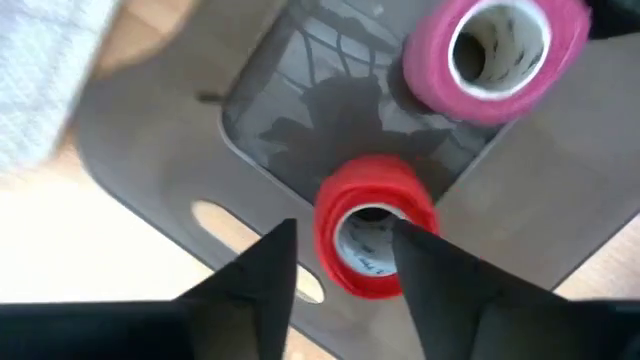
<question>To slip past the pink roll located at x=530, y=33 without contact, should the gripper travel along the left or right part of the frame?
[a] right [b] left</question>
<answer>[b] left</answer>
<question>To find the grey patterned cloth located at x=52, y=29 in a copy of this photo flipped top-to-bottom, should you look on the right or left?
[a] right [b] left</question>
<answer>[b] left</answer>
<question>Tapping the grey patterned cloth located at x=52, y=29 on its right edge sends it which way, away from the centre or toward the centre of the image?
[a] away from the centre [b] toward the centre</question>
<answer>[a] away from the centre</answer>
